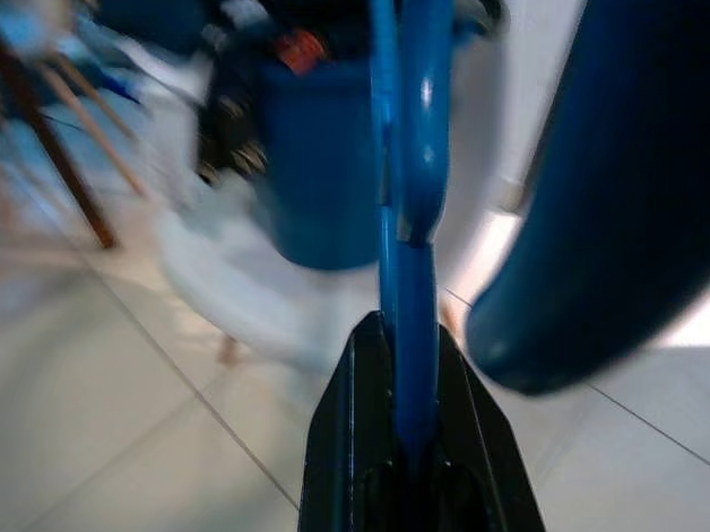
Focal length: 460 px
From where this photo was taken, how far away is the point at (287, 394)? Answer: 881 mm
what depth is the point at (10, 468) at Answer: 821 mm
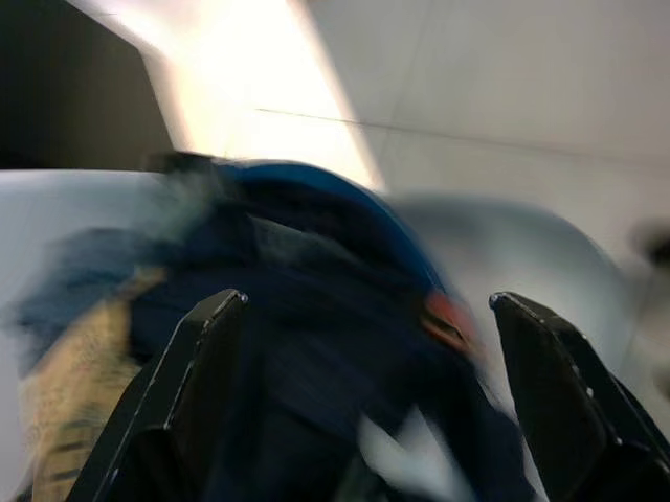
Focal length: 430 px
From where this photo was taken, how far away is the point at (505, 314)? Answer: 111 mm
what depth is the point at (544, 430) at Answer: 86 mm
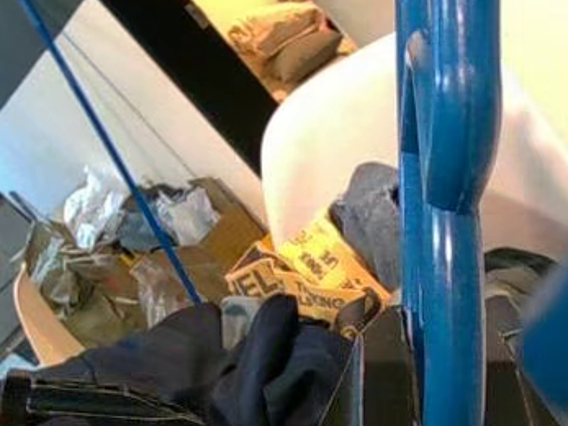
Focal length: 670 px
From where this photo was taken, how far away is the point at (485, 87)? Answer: 66 mm
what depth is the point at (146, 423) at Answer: 306 mm
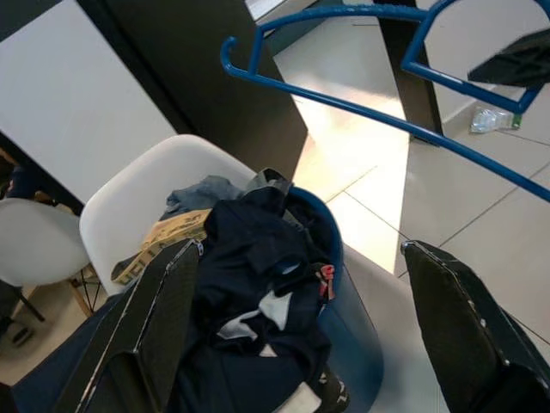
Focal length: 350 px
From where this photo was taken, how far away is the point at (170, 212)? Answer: 553 mm
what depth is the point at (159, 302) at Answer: 79 mm
